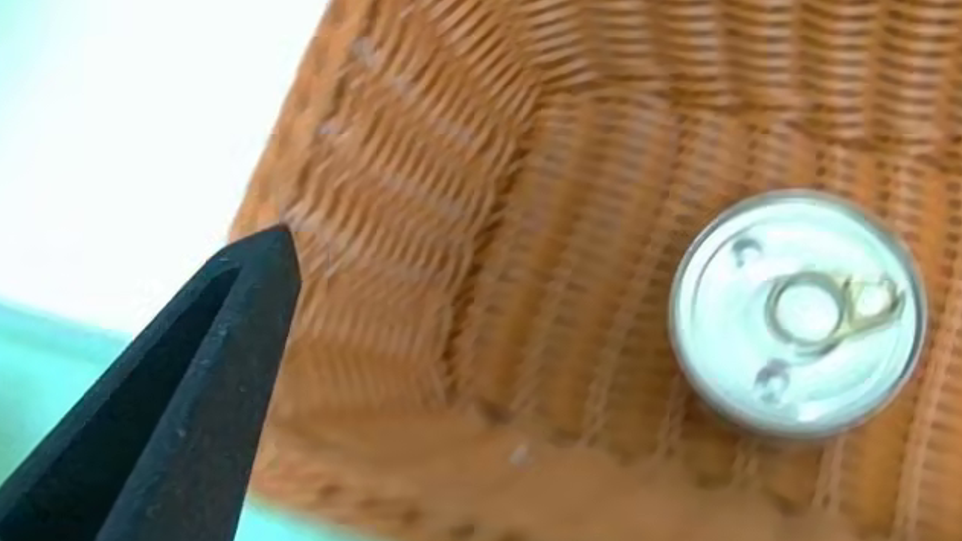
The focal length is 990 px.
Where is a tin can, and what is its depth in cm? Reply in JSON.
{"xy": [798, 287], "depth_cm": 26.8}
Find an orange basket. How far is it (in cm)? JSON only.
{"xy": [650, 31], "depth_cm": 31.4}
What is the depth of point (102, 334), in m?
0.339
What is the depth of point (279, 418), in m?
0.239
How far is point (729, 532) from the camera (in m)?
0.245
